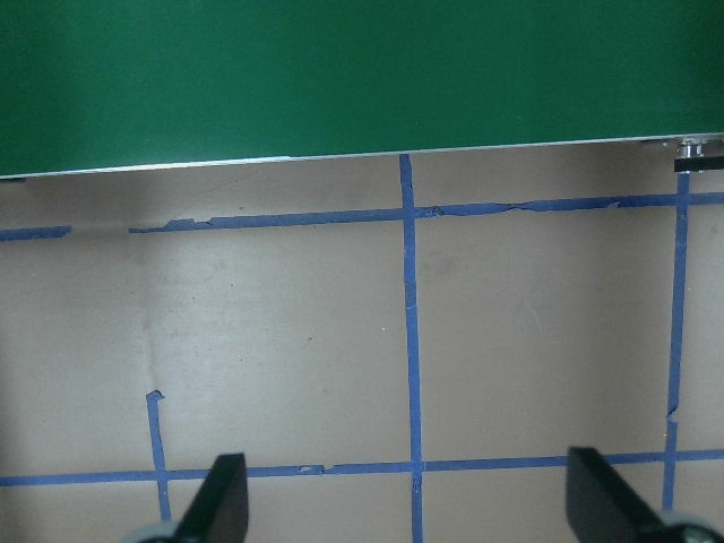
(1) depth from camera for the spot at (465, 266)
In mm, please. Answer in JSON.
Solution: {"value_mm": 469}
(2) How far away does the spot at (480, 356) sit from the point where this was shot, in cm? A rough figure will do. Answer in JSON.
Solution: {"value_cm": 48}
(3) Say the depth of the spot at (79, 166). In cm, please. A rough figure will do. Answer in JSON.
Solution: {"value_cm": 39}
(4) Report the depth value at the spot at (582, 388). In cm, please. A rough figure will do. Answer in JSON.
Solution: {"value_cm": 48}
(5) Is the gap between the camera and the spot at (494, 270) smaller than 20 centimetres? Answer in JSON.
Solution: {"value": false}
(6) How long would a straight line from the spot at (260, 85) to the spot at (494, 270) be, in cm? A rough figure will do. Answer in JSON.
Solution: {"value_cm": 25}
